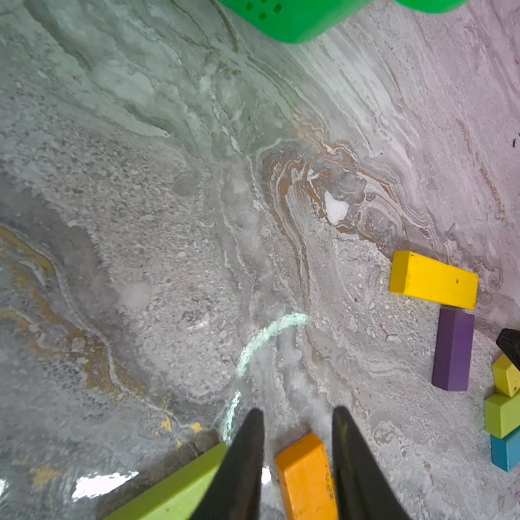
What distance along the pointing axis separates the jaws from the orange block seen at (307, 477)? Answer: Around 32 mm.
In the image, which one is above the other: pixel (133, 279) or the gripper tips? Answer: Pixel (133, 279).
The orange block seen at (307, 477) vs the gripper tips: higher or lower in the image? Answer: Lower.
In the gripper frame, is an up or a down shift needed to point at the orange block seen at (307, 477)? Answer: Down.
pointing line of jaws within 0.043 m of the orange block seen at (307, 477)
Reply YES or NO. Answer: NO.
